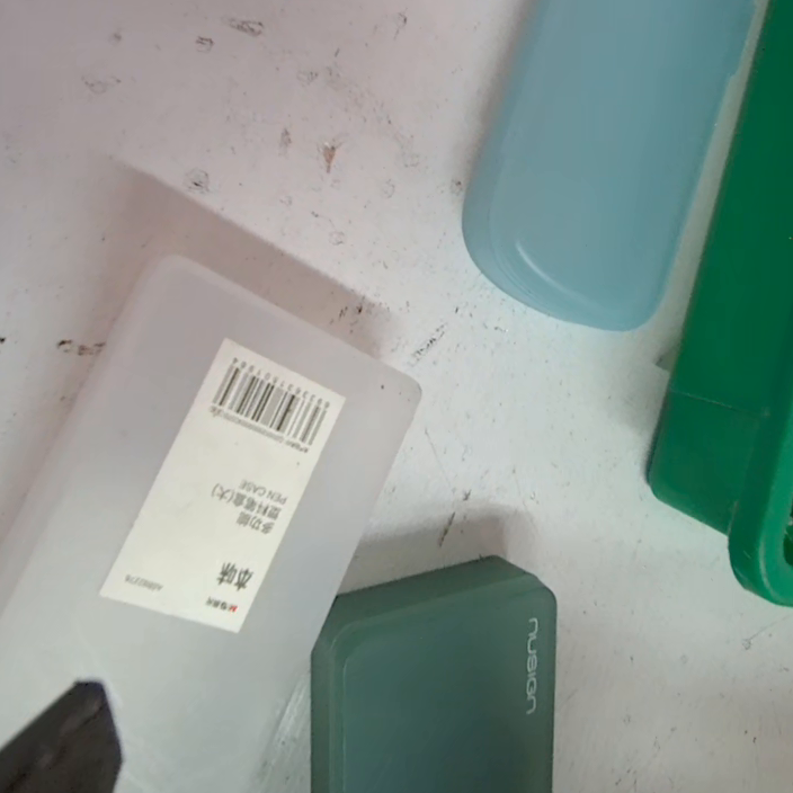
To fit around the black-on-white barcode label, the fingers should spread 0.03 m.
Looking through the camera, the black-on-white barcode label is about 0.17 m away.
